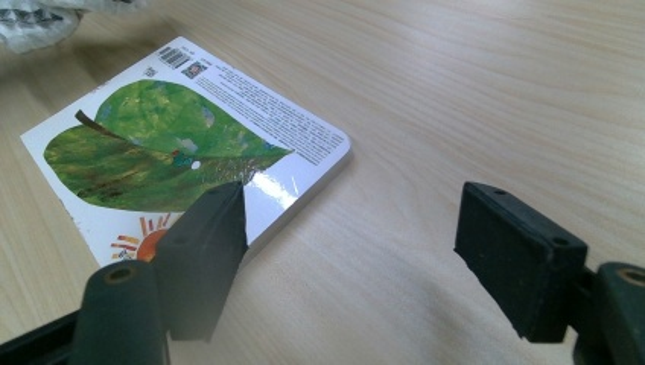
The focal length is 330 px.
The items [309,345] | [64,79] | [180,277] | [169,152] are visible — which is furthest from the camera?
[64,79]

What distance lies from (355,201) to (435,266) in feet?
0.155

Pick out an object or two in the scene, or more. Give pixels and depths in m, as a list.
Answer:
- book (175,145): 0.186 m

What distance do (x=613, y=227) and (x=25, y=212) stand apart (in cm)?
30.1

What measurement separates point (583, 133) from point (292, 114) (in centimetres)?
14.9

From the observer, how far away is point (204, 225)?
0.250 feet

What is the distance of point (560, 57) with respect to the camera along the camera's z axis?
7.69 inches

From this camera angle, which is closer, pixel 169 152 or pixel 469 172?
pixel 469 172

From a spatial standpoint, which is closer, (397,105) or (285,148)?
(285,148)

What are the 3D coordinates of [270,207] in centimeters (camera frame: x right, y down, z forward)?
(-2.4, 1.1, 15.4)

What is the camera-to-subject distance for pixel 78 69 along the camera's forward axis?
281 mm

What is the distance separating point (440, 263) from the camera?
13.8 centimetres

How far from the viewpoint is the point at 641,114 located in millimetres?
164

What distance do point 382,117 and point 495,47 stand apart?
0.302ft

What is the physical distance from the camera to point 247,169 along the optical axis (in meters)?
0.169

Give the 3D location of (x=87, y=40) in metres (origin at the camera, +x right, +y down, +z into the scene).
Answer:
(-0.221, -0.135, 0.310)

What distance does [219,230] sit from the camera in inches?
3.15

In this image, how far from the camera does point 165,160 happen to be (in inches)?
7.11
